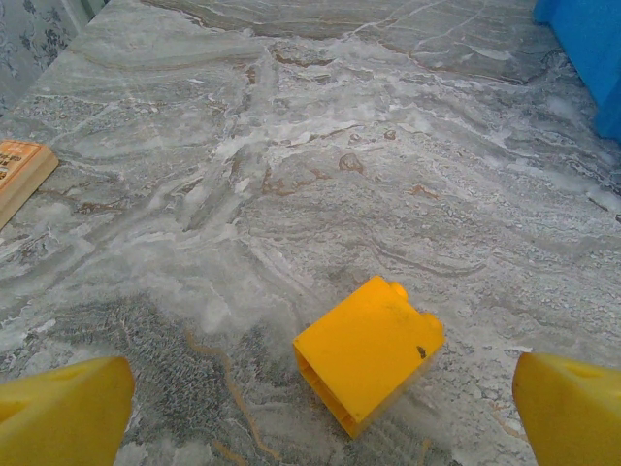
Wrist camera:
(1) You're trying to reach the blue bin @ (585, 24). Move left or right? Format: JSON
Solution: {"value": "right"}
(2) I need the approach-axis distance from the fingertips to the blue bin. Report lengths in mm. Format: JSON
Solution: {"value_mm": 209}
